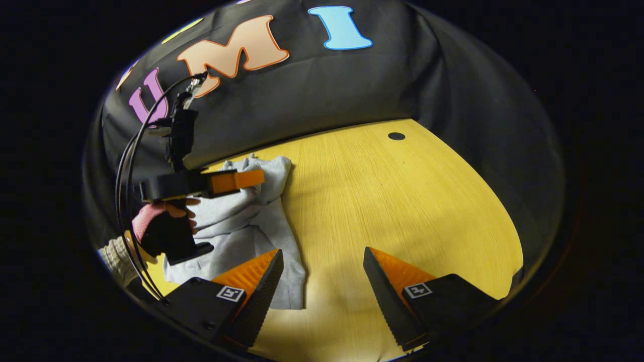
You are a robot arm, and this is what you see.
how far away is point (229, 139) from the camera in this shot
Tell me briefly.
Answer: From the lens, point (229, 139) is about 51.4 cm away.
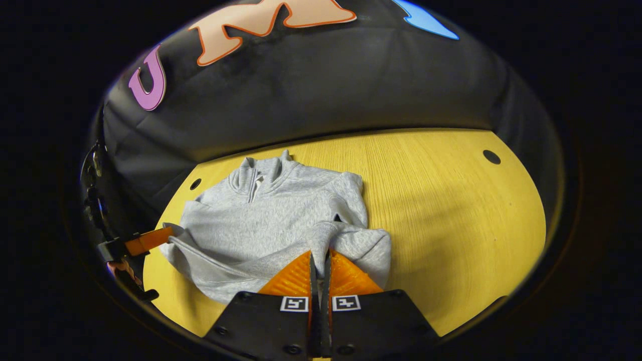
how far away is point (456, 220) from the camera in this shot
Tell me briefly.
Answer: From the lens, point (456, 220) is about 15.8 cm away.
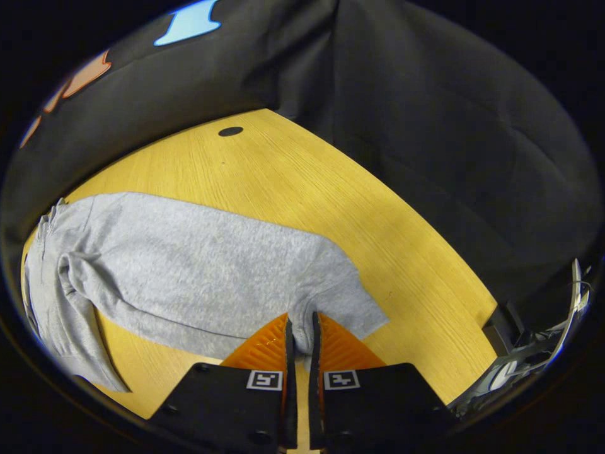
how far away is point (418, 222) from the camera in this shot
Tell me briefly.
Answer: From the lens, point (418, 222) is about 21.9 cm away.
